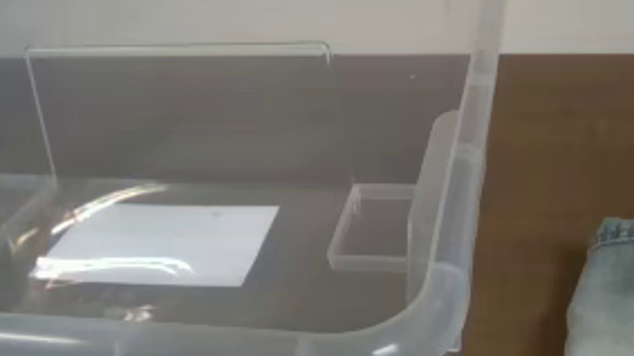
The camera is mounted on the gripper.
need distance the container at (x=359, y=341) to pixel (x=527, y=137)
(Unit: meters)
0.359 meters
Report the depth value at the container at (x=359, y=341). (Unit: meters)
0.157 meters
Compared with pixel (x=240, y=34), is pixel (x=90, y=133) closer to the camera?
No
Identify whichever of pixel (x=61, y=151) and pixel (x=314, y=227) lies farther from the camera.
Pixel (x=61, y=151)
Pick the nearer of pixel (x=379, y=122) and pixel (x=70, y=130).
Pixel (x=379, y=122)
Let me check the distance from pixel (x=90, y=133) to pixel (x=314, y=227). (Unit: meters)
0.169 meters
